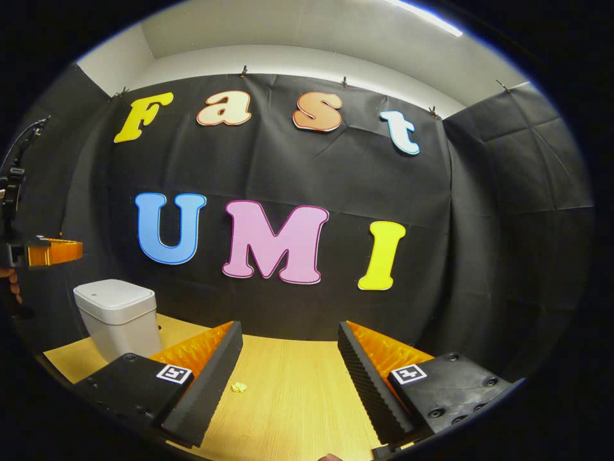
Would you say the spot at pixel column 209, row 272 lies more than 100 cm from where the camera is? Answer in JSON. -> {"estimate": false}
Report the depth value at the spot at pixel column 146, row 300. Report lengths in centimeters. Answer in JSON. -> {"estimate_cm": 38.3}
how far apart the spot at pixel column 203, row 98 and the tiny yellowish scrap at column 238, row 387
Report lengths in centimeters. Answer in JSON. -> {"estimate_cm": 126.0}
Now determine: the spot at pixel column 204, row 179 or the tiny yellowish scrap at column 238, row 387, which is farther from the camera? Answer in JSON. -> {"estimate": "spot at pixel column 204, row 179"}
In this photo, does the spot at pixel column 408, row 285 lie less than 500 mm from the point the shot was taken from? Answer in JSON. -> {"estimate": false}
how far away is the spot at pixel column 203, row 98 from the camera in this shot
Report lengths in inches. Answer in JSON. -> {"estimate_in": 26.1}
